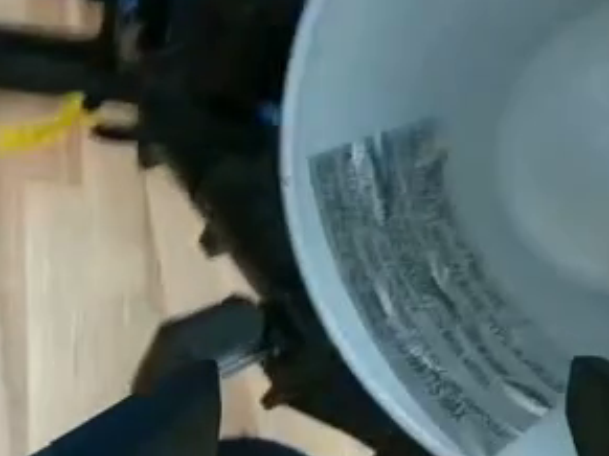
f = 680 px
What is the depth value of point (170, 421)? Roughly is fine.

8 cm

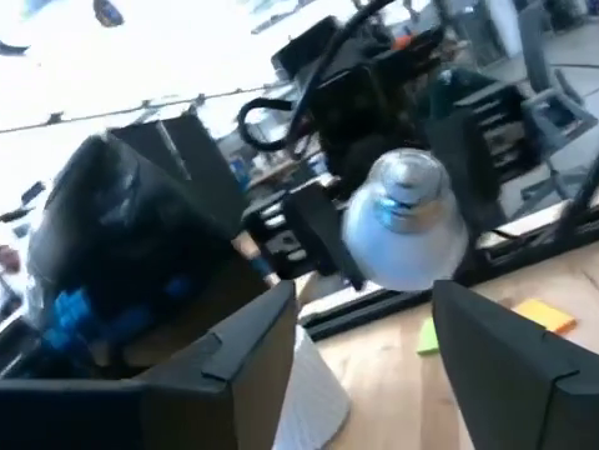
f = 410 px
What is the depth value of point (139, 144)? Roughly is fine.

238 cm

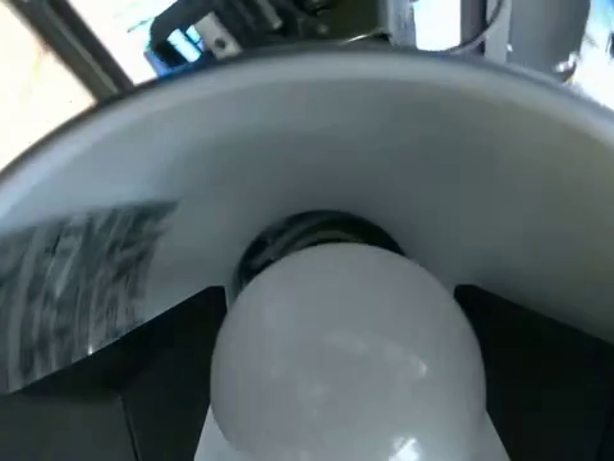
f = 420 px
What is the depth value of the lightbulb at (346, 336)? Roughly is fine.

8 cm

